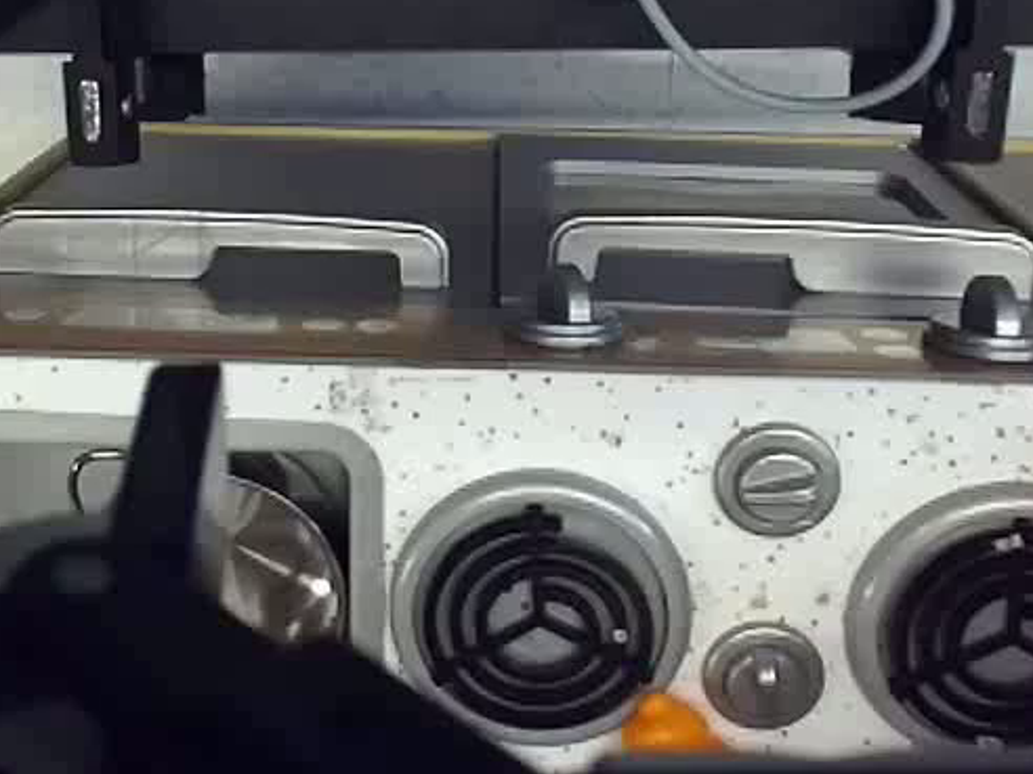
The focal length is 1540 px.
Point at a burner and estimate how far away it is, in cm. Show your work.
Position in the image: (540, 584)
Endpoints: (395, 608), (683, 608)
Span in pixels = 683 - 395 = 288 px
True span: about 12.9 cm
Depth = focal length * true span / span in pixels = 1540 * 12.9 / 288 = 69.0 cm
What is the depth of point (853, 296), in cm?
76.5
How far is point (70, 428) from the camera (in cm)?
69.9
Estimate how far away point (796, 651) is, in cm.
68.9
